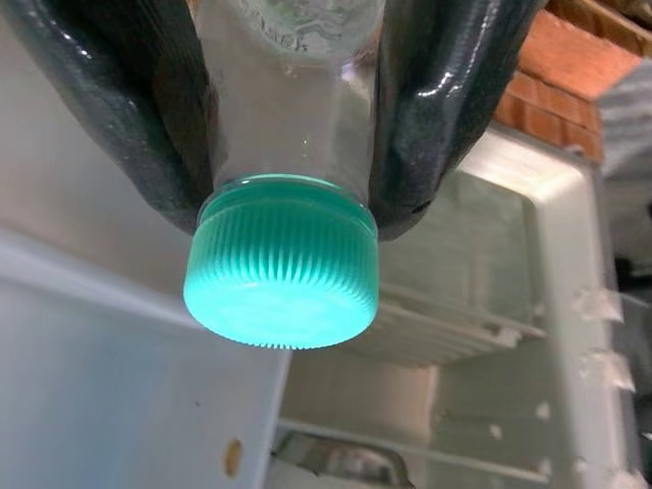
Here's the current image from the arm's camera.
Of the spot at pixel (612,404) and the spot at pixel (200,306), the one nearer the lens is the spot at pixel (200,306).
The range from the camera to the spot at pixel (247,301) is 6.8 centimeters.
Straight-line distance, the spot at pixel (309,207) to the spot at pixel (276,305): 1.7 centimeters.
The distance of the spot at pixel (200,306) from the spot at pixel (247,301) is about 1.0 centimeters.
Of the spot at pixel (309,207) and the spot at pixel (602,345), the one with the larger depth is the spot at pixel (602,345).
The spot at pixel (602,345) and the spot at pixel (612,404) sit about 6.3 centimeters from each other.
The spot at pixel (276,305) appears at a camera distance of 6.9 centimeters.
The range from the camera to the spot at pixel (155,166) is 6.5 centimeters.
